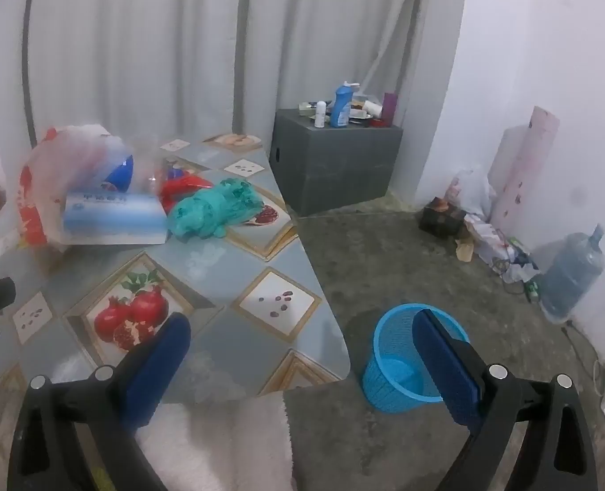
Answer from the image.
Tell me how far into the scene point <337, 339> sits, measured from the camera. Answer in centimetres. It's about 26.0 cm away.
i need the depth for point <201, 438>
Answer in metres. Close to 0.181 m.
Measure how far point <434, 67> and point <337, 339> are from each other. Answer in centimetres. That's roughly 133.9 cm.
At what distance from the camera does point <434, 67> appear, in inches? It's roughly 39.1 in from the lens.
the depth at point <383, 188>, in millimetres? About 1545 mm from the camera.
